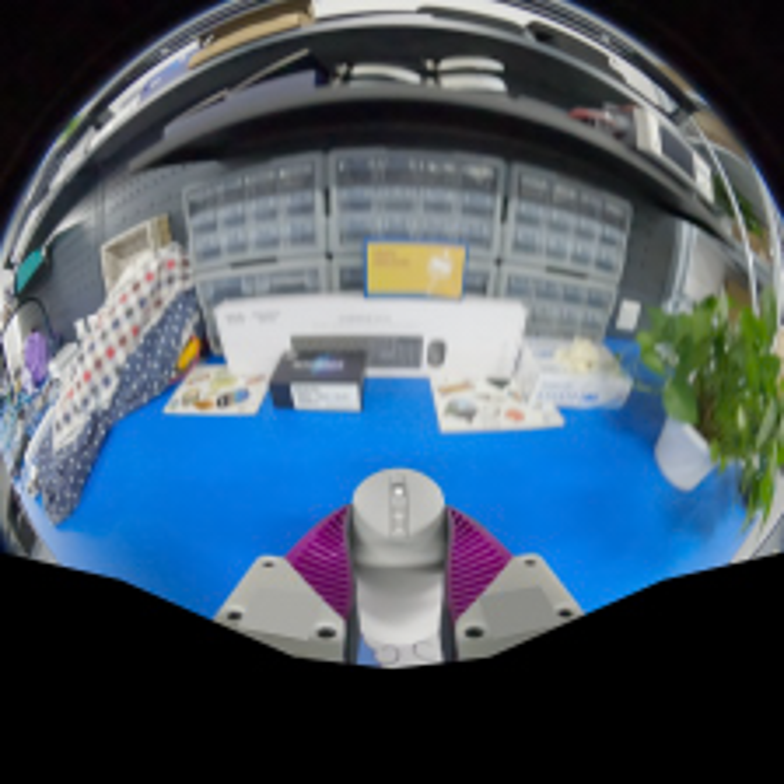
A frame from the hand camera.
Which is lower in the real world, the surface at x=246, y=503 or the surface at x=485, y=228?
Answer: It's the surface at x=246, y=503.
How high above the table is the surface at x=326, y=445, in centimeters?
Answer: Its height is 0.0 centimetres.
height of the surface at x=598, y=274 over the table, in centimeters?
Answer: Its height is 20.8 centimetres.
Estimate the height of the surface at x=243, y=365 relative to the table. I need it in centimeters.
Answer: It's 2.2 centimetres up.
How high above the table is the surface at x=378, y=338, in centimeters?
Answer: Its height is 7.5 centimetres.
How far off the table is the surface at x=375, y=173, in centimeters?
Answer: It's 33.8 centimetres up.
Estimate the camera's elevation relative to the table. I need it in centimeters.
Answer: It's 30.5 centimetres up.
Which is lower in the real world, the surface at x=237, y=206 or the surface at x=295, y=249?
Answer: The surface at x=295, y=249 is lower.
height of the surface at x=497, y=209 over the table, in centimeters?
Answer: Its height is 29.0 centimetres.
